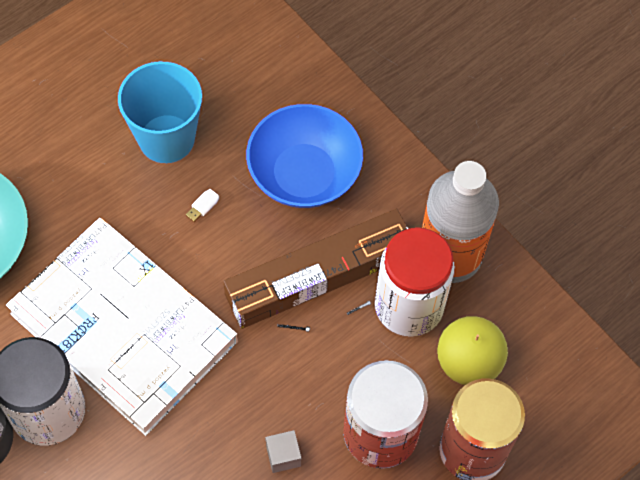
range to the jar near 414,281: 1.3 metres.
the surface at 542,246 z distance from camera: 2.3 metres.
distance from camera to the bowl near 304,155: 1.5 metres.
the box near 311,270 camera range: 1.4 metres.
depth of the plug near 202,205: 1.4 metres.
